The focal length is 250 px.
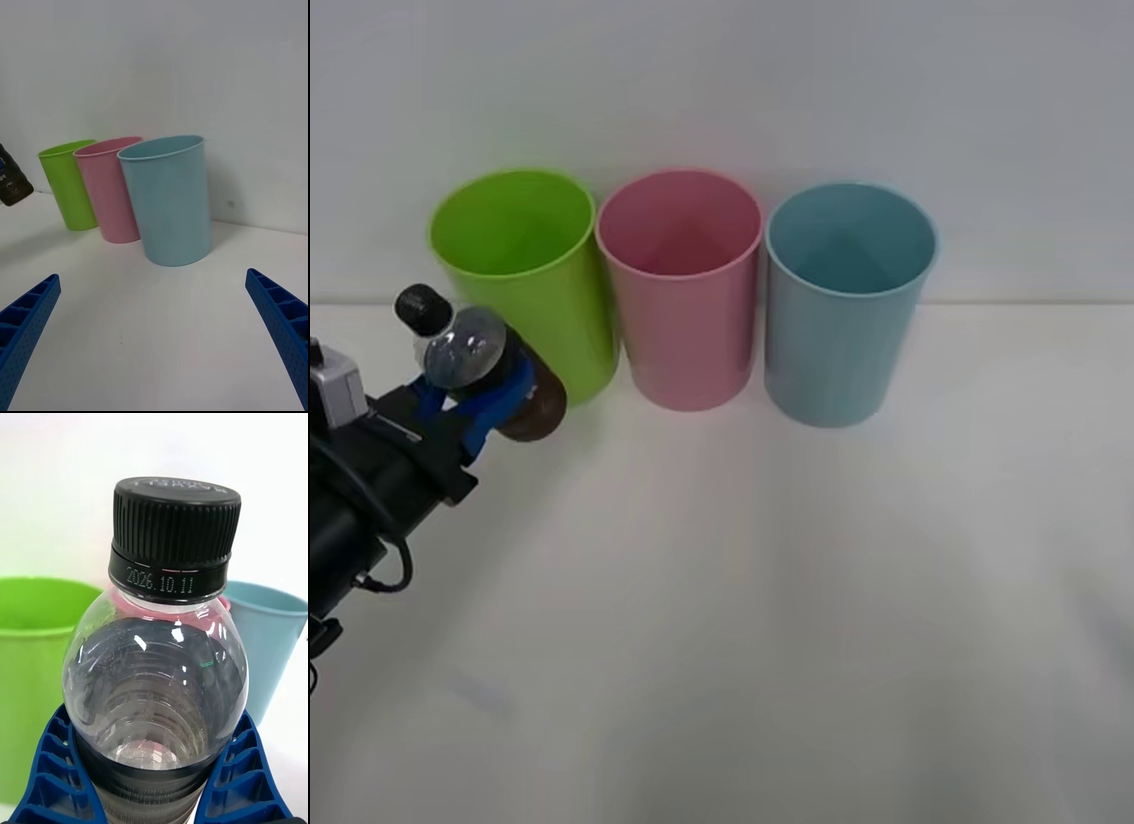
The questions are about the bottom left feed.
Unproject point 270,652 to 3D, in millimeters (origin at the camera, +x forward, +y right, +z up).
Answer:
(360, 168, -47)

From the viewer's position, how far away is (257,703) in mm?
404

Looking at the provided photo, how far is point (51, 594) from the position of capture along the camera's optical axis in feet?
1.07

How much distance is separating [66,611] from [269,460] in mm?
427

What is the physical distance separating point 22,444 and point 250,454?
1.136 ft

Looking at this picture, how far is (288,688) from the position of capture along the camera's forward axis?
0.59 meters

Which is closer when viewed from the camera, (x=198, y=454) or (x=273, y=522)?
(x=198, y=454)

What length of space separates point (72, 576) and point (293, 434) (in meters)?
0.45

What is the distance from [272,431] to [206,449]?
13.7cm

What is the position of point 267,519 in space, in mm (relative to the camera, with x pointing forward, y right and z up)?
(485, 221, 195)

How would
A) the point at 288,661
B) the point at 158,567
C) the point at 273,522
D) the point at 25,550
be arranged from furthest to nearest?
the point at 273,522
the point at 288,661
the point at 25,550
the point at 158,567

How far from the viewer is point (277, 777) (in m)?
0.36

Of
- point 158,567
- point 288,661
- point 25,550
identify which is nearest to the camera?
point 158,567

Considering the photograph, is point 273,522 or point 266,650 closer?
point 266,650

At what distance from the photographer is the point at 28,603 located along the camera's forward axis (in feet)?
1.06

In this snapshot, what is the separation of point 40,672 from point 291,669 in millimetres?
674

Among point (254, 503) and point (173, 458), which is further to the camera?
point (254, 503)

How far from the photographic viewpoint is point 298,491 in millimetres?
479

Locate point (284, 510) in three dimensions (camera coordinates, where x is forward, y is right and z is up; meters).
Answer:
(0.488, 0.255, 0.212)

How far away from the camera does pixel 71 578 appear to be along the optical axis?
36.2 cm

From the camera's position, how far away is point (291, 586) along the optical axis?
0.58 meters

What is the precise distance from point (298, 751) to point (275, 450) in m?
0.51

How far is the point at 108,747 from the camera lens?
3.27 inches
